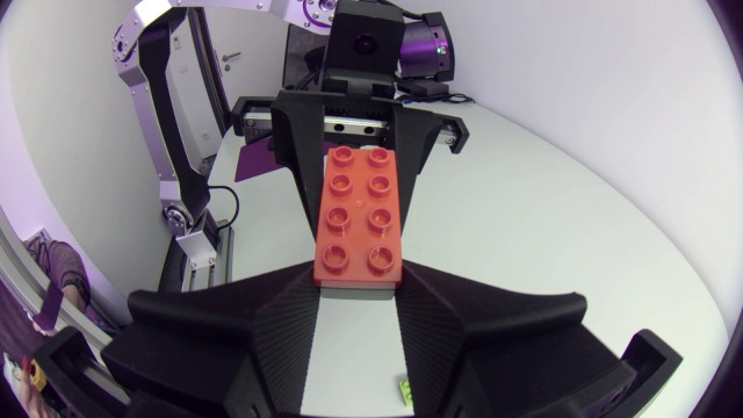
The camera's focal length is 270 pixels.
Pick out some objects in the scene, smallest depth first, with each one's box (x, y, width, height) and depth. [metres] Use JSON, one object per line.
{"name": "purple mat", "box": [235, 138, 102, 44], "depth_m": 0.763}
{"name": "white door", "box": [205, 7, 83, 101], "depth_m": 2.028}

